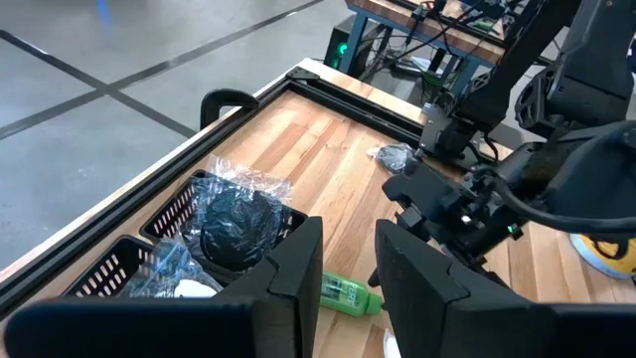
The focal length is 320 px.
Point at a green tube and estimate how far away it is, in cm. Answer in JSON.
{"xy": [348, 297], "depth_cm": 37.0}
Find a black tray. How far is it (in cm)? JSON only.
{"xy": [160, 228], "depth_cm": 35.9}
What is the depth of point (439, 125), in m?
0.715
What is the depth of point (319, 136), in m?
0.616
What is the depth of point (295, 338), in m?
0.058
